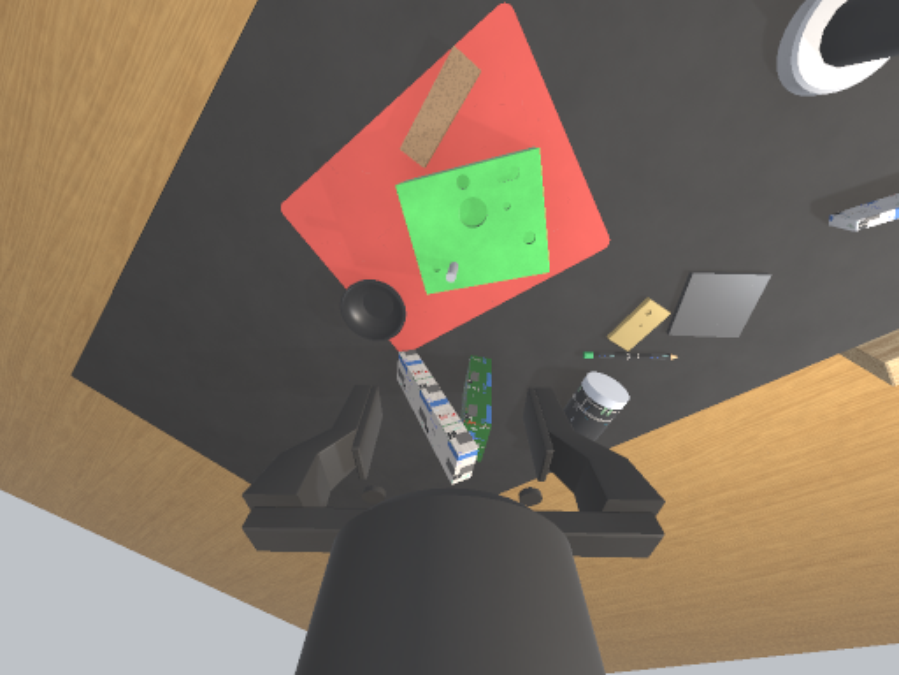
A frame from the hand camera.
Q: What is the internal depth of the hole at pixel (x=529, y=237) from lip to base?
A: 0.006 m
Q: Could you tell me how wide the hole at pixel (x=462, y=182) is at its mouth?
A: 0.014 m
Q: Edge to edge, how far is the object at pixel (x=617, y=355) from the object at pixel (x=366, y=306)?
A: 0.275 m
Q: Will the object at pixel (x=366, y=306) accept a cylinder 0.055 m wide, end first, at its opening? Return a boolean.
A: true
